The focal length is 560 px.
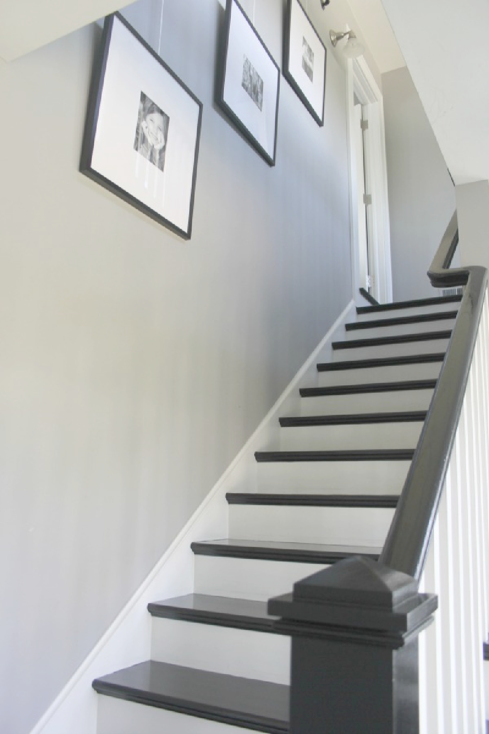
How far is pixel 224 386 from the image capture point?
96.0 inches

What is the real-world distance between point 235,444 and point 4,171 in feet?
4.73

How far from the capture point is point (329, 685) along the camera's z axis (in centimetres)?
62

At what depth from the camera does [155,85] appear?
206 cm

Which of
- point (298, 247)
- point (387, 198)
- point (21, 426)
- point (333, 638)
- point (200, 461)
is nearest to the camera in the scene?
point (333, 638)

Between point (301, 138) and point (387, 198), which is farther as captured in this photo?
point (387, 198)

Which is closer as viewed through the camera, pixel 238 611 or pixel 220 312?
pixel 238 611

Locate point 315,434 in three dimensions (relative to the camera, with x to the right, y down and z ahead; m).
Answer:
(0.34, 0.33, 2.71)

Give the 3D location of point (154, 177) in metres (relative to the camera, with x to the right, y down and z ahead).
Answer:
(-0.33, -0.69, 2.04)

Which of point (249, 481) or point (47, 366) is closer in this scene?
point (47, 366)

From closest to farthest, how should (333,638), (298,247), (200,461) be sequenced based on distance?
1. (333,638)
2. (200,461)
3. (298,247)

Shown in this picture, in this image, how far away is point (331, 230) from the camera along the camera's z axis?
388 cm

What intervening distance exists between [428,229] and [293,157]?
2.24m

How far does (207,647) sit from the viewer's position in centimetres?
172

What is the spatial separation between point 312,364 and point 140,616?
188 cm

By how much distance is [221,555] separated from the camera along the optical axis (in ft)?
6.62

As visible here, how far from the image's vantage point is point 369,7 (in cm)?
483

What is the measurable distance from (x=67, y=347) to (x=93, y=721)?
107cm

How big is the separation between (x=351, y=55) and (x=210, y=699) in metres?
4.29

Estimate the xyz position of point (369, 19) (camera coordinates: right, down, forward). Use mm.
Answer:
(1107, -3067, 4941)

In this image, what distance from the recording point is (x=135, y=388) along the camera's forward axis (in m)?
1.91

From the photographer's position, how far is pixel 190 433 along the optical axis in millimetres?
2178

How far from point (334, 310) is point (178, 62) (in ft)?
6.34
